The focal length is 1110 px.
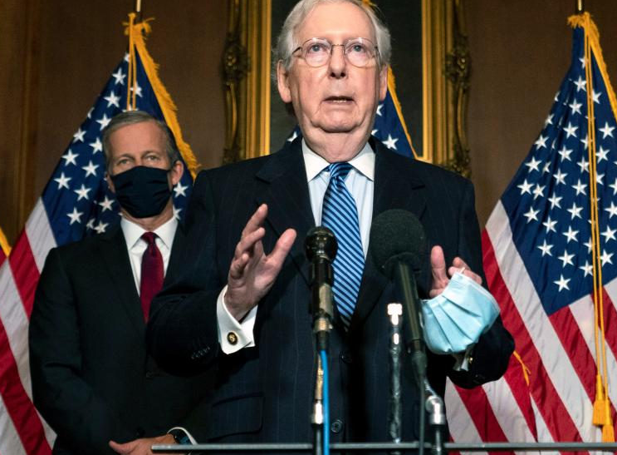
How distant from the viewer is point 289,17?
273 centimetres

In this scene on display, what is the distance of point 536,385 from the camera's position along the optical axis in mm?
4355

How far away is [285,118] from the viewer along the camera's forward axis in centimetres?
575

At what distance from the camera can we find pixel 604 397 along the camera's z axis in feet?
13.9

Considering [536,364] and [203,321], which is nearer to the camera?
[203,321]

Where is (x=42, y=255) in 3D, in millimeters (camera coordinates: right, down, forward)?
(-1108, 118, 4648)

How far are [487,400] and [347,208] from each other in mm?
2034

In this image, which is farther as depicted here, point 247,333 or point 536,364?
point 536,364

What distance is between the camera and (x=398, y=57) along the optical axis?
5799mm

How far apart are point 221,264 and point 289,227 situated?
0.18 meters

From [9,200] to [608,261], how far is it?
2970mm

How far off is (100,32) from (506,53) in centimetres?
216

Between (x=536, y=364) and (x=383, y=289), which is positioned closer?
(x=383, y=289)

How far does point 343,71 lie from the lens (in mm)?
2568

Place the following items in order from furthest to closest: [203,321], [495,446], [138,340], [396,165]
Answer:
[138,340] → [396,165] → [203,321] → [495,446]

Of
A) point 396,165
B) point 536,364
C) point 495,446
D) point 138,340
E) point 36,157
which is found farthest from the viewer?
point 36,157

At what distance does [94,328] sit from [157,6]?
9.41 feet

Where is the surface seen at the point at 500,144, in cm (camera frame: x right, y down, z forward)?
(99, -43, 572)

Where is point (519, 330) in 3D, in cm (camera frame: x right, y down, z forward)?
(85, 42, 446)

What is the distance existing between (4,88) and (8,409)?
83.2 inches

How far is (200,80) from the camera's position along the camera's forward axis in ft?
19.2

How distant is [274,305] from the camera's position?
2.37m

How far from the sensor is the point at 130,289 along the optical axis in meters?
3.59
